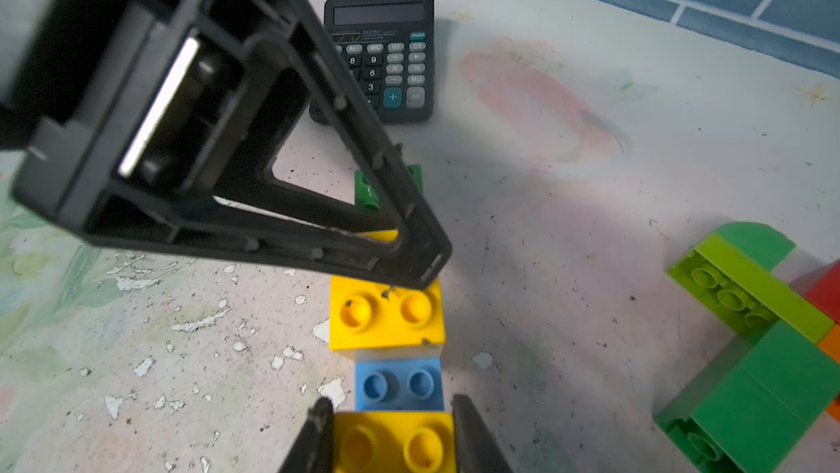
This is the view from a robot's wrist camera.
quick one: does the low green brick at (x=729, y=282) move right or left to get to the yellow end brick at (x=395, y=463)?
left
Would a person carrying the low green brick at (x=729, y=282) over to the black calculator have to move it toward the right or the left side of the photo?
left
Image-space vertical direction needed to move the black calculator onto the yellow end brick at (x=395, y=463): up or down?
down
